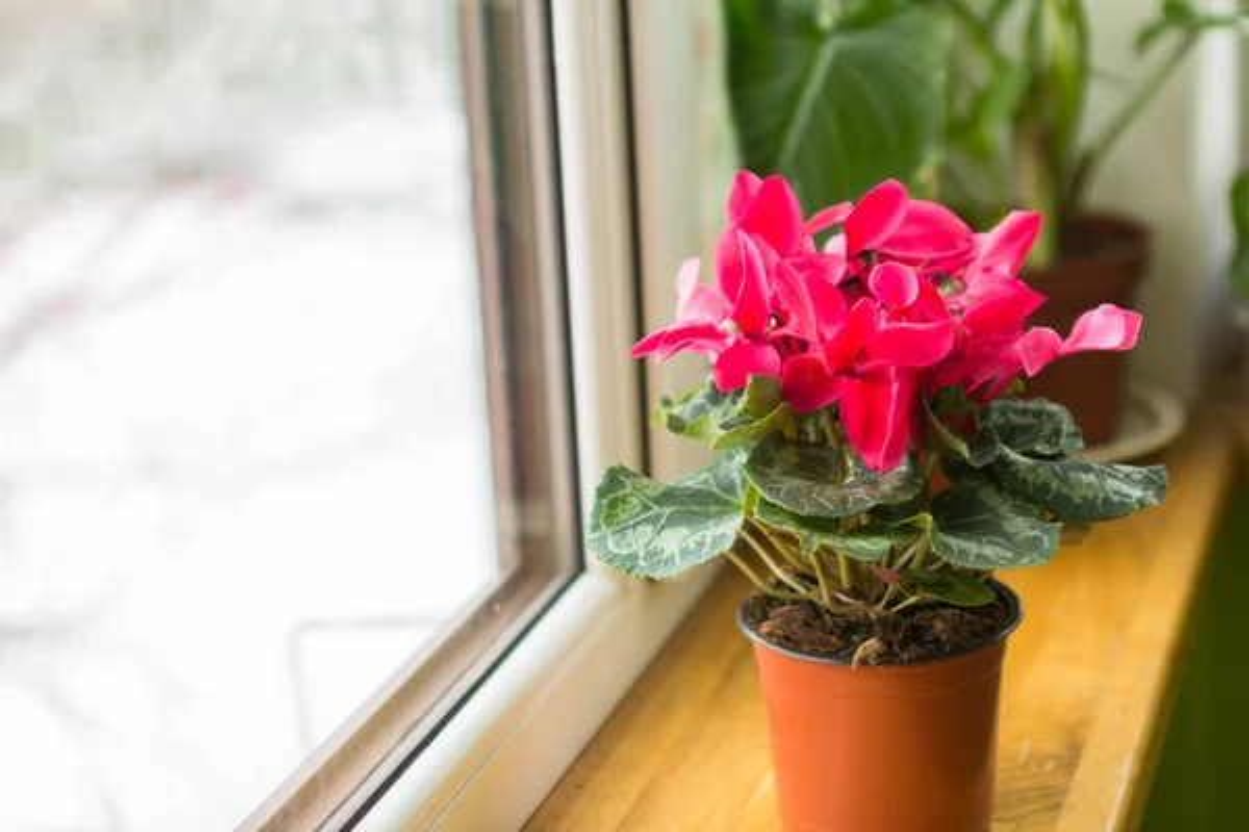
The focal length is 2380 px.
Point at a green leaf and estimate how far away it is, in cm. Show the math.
Location: (819, 479)
Edges: (746, 466), (914, 494)
Apparent size = √((914 − 746)² + (494 − 466)²) = 170 px
Physical size ≈ 6.9 cm
Depth = focal length × physical size / apparent size = 2380 × 6.9 / 170 = 96.6 cm
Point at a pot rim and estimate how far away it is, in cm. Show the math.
Location: (958, 654)
Edges: (750, 639), (1023, 620)
Apparent size = √((1023 − 750)² + (639 − 620)²) = 274 px
Physical size ≈ 12.0 cm
Depth = focal length × physical size / apparent size = 2380 × 12.0 / 274 = 104.2 cm
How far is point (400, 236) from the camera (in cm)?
133.3
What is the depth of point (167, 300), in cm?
112.9
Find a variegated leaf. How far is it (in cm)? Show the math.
Location: (1081, 485)
Edges: (993, 471), (1162, 494)
Apparent size = √((1162 − 993)² + (494 − 471)²) = 171 px
Physical size ≈ 7.1 cm
Depth = focal length × physical size / apparent size = 2380 × 7.1 / 171 = 98.8 cm
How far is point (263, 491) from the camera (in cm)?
124.8
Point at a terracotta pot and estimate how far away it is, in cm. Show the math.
Location: (1077, 296)
Edges: (1085, 442), (1102, 215)
Apparent size = √((1102 − 1085)² + (442 − 215)²) = 228 px
Physical size ≈ 14.6 cm
Depth = focal length × physical size / apparent size = 2380 × 14.6 / 228 = 152.4 cm
